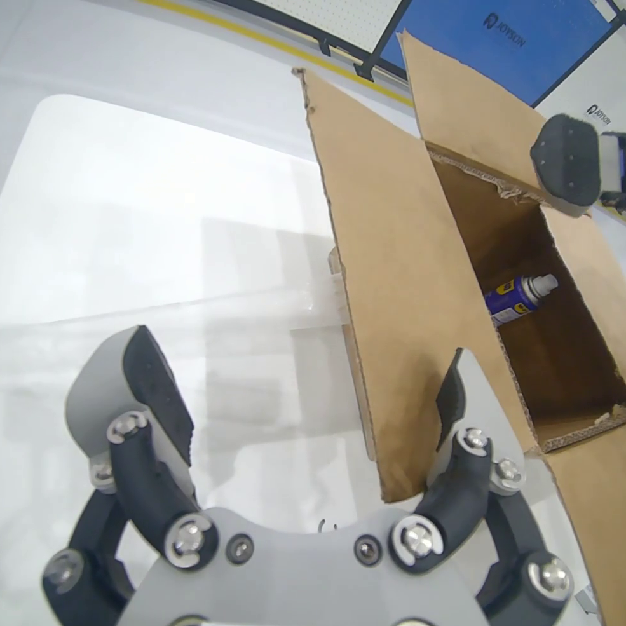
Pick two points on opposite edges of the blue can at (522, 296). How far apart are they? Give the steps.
True size ~ 4.1 cm
Opposite edges: (514, 279), (530, 311)
Apparent size = sqrt((530 - 514)**2 + (311 - 279)**2) = 36 px
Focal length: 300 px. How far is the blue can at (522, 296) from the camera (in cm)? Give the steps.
Distance from the camera = focal length * true size / apparent size = 300 * 4.1 / 36 = 34.2 cm
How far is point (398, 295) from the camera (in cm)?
13.7
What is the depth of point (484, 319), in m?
0.174
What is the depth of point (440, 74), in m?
0.262
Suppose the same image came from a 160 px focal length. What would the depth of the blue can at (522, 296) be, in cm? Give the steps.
Distance from the camera = focal length * true size / apparent size = 160 * 4.1 / 36 = 18.2 cm
